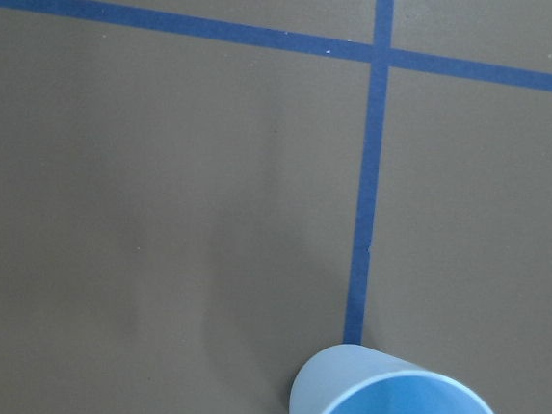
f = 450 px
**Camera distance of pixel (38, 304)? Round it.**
8 in or so.

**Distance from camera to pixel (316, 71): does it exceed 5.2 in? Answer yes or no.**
yes

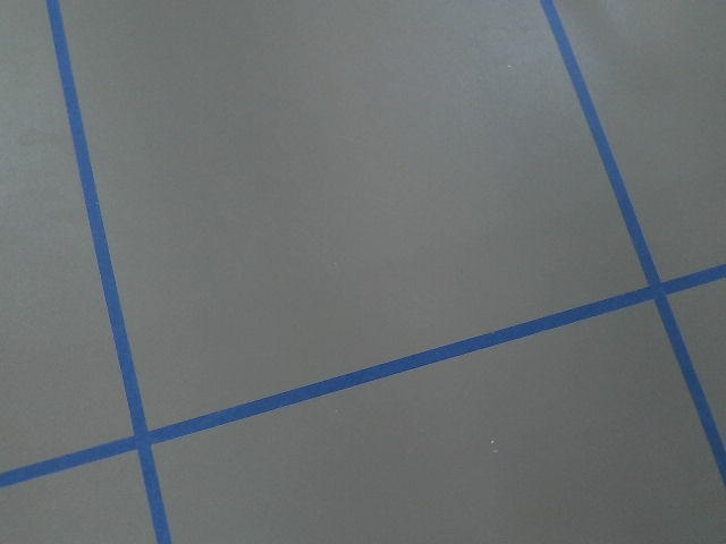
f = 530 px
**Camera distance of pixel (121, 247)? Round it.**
16 in or so.

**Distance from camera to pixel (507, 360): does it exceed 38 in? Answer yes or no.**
no

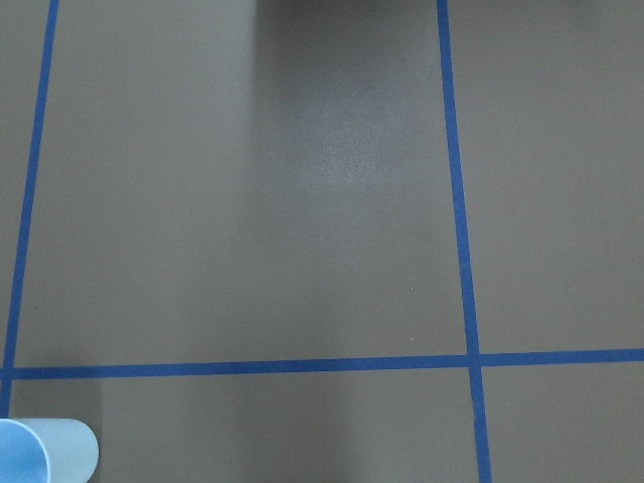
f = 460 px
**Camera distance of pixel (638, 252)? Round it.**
16 in or so.

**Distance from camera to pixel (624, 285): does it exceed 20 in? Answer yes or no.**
no

